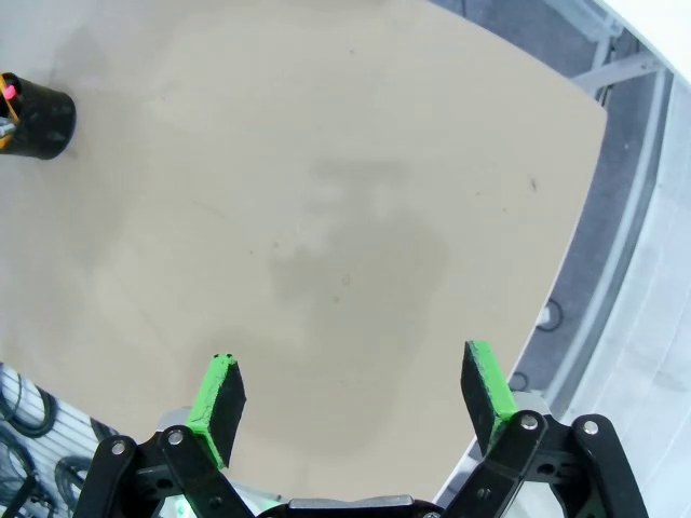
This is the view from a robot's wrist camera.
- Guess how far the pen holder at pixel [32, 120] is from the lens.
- 26.8 centimeters
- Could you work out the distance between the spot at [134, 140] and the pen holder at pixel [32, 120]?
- 11.6 centimeters
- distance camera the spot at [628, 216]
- 123.6 centimeters
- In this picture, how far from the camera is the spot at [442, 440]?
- 44.2 centimeters
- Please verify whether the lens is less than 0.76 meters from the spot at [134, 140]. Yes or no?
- yes
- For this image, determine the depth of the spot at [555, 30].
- 118.6 centimeters
